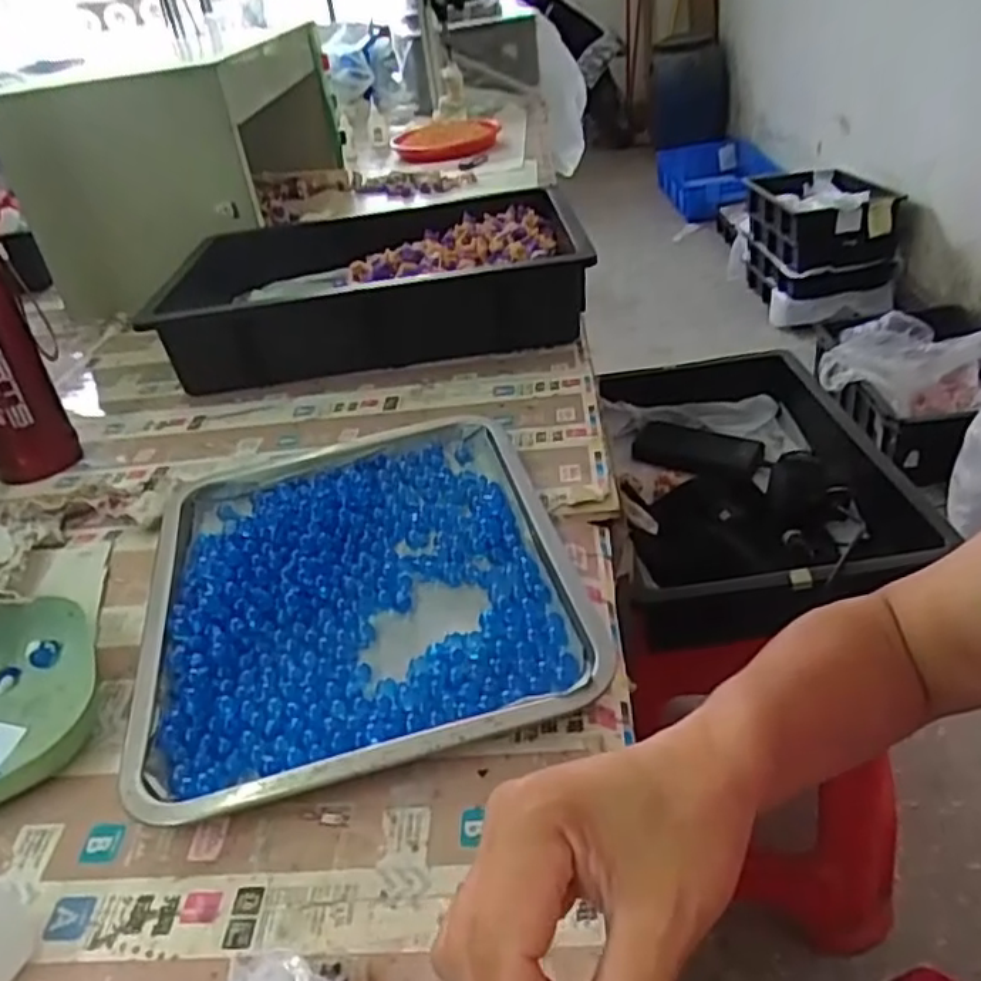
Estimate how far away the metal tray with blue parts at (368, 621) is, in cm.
53.8
